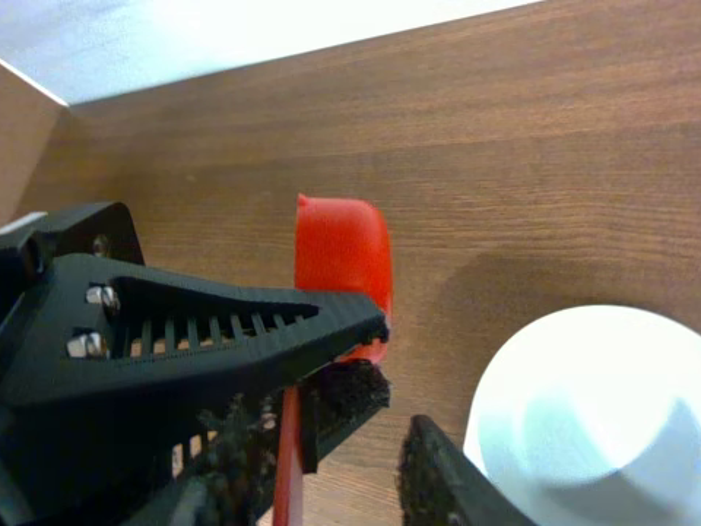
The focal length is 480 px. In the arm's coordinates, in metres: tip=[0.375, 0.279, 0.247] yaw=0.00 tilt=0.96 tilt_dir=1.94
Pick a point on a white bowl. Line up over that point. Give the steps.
White bowl: pixel (624, 431)
Going straight down, the gripper lands at: (505, 466)
Gap right in the image ≈ 0.059 m
Gap up in the image ≈ 0.016 m
Image right, in the arm's axes = (cos(yaw), sin(yaw)) = (cos(0.00), sin(0.00)) = (1.000, 0.000)
Image up, in the arm's axes = (-sin(yaw), cos(yaw)) = (0.000, 1.000)
Move = gap right · image right + gap up · image up = 0.059 · (1.000, 0.000) + 0.016 · (0.000, 1.000) = (0.059, 0.016) m
Goal = tip + move = (0.375, 0.279) + (0.059, 0.016) = (0.434, 0.295) m
Distance to move = √(0.059² + 0.016²) = 0.061 m
Lined up already (within 0.02 m)? 0.061 ≥ 0.02, so no
